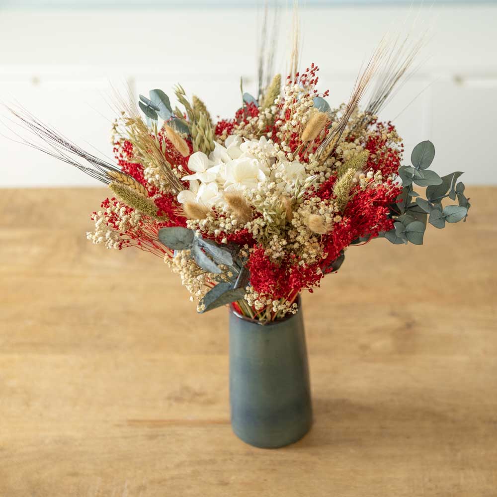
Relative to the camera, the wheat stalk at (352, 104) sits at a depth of 911 millimetres.
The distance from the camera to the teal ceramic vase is 1066 millimetres.
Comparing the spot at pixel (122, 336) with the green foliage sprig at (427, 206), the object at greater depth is the spot at pixel (122, 336).
